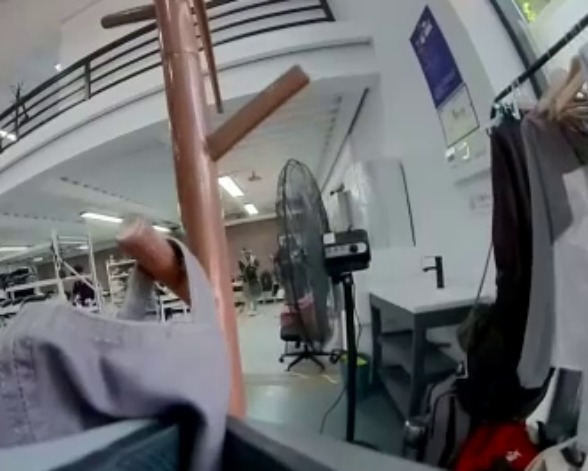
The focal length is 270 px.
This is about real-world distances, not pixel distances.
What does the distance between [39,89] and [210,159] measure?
389.2 centimetres

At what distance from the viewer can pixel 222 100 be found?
79.27 inches

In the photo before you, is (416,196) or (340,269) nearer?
(340,269)

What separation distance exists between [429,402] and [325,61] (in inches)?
89.89

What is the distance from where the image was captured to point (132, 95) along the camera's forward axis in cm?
194.7

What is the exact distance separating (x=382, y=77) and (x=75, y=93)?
9.685 ft

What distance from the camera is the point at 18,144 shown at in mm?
1879

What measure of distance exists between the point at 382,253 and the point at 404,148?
29.07 inches

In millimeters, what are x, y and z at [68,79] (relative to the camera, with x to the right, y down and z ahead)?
(-2389, -1992, 2221)

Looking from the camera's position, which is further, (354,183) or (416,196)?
(354,183)

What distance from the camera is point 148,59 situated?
7.357 ft

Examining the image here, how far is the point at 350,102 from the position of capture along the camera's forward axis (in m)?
2.725

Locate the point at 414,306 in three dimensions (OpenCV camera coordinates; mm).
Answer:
(549, 295, 1193)

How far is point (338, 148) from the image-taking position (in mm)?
3784

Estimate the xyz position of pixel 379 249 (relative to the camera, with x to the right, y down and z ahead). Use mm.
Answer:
(642, 96, 2092)

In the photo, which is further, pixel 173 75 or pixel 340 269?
pixel 340 269

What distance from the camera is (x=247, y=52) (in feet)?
6.500

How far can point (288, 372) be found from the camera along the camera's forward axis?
8.374 feet

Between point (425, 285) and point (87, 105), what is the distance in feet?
10.036

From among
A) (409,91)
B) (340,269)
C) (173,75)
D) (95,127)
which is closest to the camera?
(173,75)

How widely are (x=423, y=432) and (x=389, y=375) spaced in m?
0.752

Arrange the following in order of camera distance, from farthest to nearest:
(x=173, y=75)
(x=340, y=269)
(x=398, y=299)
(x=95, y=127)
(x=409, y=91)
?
(x=95, y=127)
(x=409, y=91)
(x=398, y=299)
(x=340, y=269)
(x=173, y=75)

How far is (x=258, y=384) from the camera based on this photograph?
7.503ft
